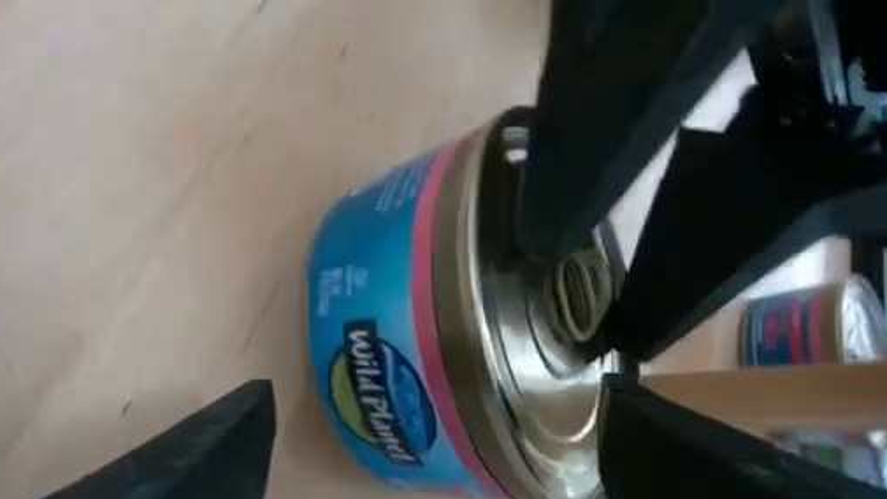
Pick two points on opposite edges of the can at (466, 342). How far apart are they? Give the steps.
Physical size ≈ 5.6 cm
Opposite edges: (320, 395), (553, 311)
Size in the image = √((553 − 320)² + (395 − 311)²) = 248 px
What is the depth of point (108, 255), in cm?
11.2
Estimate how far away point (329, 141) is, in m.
0.151
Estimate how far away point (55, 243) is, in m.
0.107
